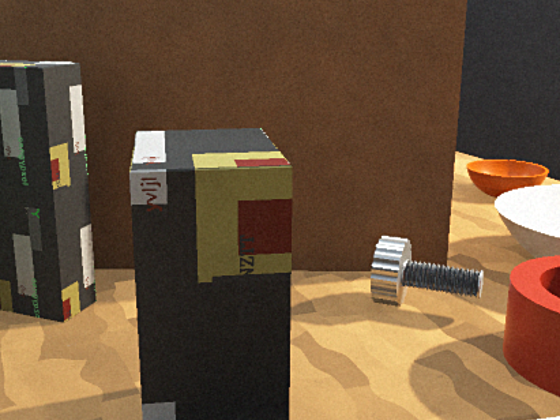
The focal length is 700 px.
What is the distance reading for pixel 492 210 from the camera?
28.97 inches

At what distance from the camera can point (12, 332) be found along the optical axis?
0.457m

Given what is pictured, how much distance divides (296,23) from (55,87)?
182 millimetres

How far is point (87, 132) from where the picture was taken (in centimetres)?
53.4

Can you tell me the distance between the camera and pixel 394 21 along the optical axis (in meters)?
0.513

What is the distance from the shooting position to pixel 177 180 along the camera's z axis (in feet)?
0.903

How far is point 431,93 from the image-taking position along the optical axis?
52.8 cm

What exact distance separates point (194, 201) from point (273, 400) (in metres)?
0.098

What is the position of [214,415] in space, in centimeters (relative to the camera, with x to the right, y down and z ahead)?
(-2.9, 9.0, 30.8)

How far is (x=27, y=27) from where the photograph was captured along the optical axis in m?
0.511

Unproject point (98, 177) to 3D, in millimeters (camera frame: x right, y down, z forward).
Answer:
(-143, -25, 544)

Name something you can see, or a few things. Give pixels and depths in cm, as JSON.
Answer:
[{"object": "box", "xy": [21, 184], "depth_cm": 45.1}, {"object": "bowl", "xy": [504, 168], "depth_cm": 82.6}, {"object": "bolt", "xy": [405, 273], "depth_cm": 49.4}]

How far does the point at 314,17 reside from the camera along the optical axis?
51.1 centimetres
